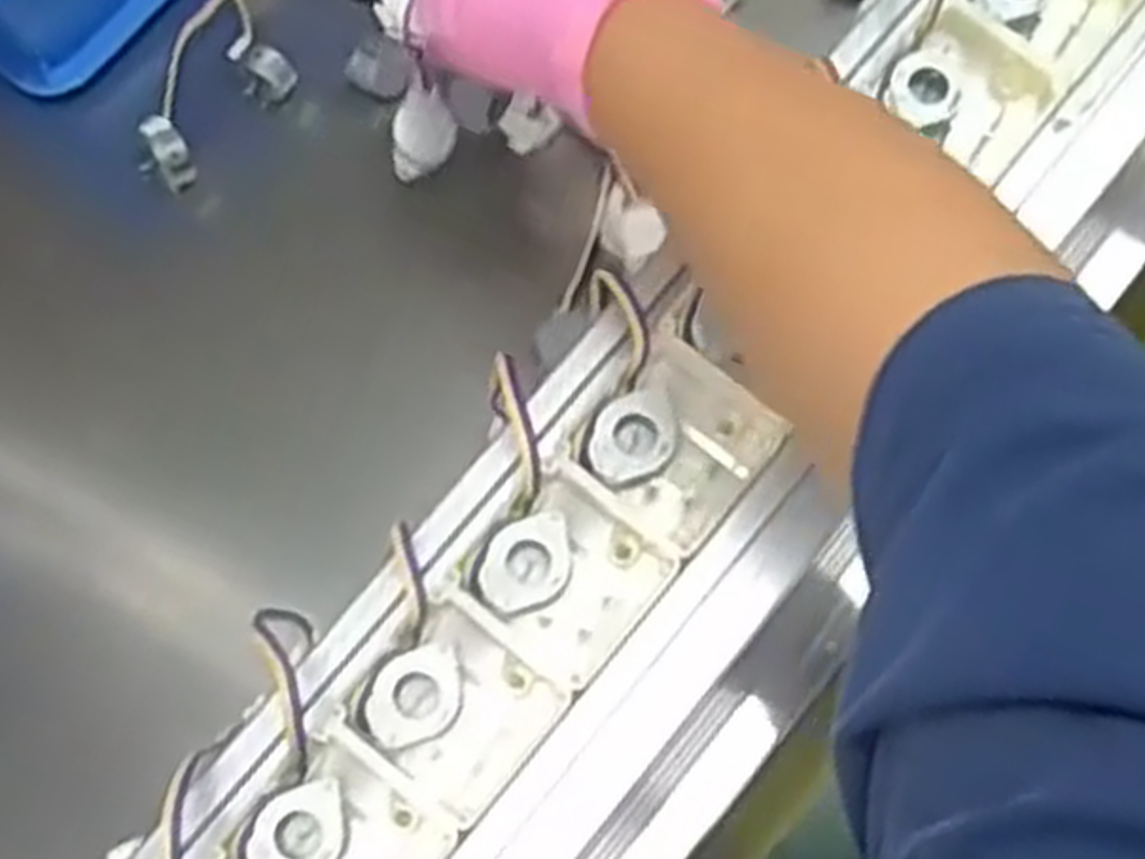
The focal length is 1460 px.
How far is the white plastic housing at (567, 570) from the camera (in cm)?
43.3
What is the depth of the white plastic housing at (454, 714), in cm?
42.2
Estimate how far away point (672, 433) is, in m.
0.440
